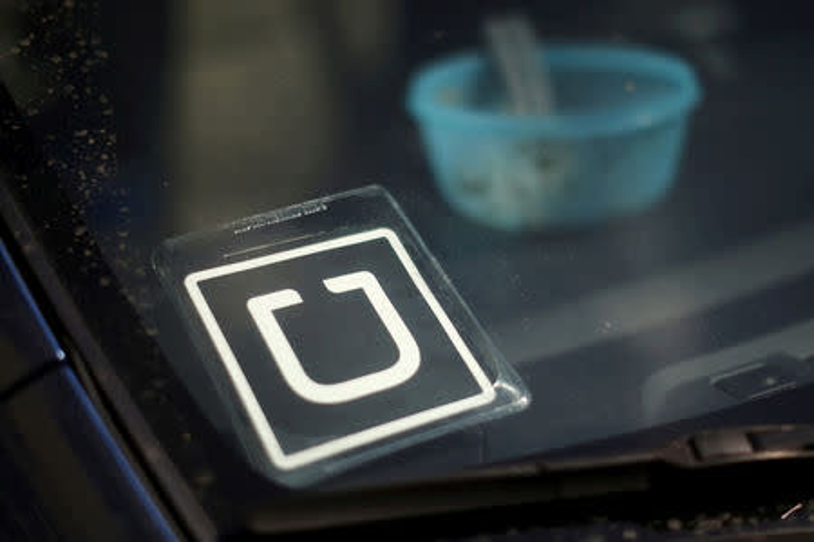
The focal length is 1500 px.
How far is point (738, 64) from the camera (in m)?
0.923
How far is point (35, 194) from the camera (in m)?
0.670
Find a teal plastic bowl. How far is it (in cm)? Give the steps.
Location: (556, 147)
Opposite edges: (425, 147), (686, 121)
Apparent size = √((686 − 425)² + (147 − 121)²) = 262 px
Actual size ≈ 13.5 cm
Depth = focal length × actual size ÷ apparent size = 1500 × 13.5 ÷ 262 = 77.3 cm
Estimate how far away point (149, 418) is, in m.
0.606
